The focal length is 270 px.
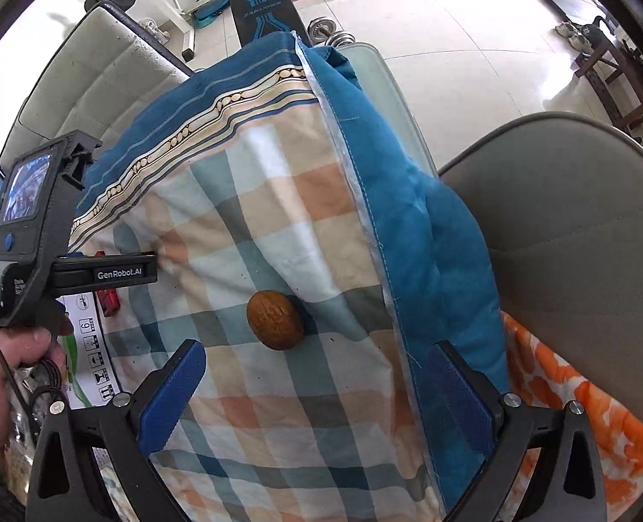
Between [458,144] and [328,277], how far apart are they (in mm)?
929

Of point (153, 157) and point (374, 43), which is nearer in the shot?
point (153, 157)

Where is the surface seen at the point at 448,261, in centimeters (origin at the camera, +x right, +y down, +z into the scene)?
(8.2, 0.0, 16.0)

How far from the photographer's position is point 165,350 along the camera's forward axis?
202 millimetres

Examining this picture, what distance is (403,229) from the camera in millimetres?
135

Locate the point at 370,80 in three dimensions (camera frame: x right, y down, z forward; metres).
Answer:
(0.042, -0.152, 0.185)

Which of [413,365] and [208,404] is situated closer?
[413,365]

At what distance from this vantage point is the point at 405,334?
14.2 cm

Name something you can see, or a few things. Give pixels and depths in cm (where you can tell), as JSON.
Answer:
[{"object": "brown walnut", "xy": [275, 319], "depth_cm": 15.8}, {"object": "orange patterned cloth", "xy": [606, 420]}, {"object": "grey chair", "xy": [579, 248]}]

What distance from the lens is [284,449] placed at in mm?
177

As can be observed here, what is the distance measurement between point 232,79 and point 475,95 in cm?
106.7

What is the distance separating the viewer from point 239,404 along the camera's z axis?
0.608ft

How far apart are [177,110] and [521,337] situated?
33.5 centimetres

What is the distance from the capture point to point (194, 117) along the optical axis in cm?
16.5

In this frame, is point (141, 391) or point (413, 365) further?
point (413, 365)

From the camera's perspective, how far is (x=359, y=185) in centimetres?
14.1

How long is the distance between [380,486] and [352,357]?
0.129 metres

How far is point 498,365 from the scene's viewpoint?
156 mm
